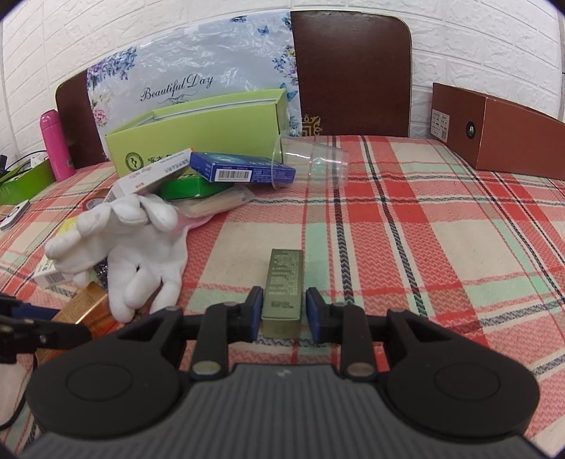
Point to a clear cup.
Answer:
(311, 162)

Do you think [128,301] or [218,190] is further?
[218,190]

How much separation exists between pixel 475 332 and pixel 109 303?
0.251 meters

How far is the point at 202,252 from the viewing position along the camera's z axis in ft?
0.736

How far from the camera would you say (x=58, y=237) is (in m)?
0.130

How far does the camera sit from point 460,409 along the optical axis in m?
0.035

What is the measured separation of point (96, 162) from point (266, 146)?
524 mm

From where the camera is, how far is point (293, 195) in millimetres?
297

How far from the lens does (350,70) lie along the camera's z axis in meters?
0.391

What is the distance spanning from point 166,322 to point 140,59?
55.6 centimetres

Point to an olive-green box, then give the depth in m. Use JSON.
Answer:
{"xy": [284, 286], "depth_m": 0.139}

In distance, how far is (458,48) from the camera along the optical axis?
0.338 metres

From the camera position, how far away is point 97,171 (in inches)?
18.41

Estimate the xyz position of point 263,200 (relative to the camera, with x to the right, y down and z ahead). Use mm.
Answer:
(-22, -31, 290)

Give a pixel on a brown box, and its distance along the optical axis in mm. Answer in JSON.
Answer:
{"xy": [494, 138], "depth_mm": 267}

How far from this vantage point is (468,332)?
131mm

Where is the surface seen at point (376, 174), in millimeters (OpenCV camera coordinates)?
(119, -69, 315)

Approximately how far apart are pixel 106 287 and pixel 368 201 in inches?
10.18

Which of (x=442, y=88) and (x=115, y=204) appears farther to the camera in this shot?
(x=442, y=88)

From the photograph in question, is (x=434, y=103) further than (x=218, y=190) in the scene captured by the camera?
Yes
